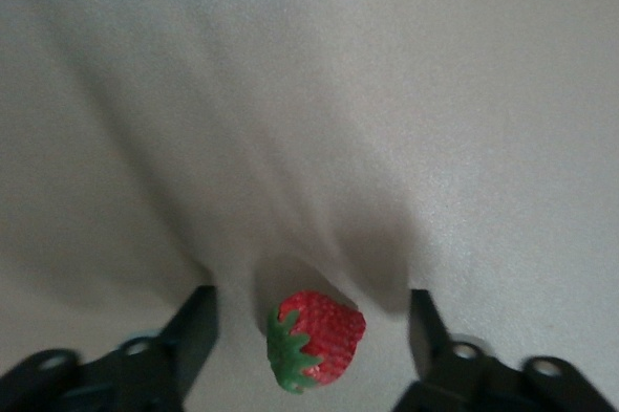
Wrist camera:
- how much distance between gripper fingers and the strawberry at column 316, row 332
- 1.2 in
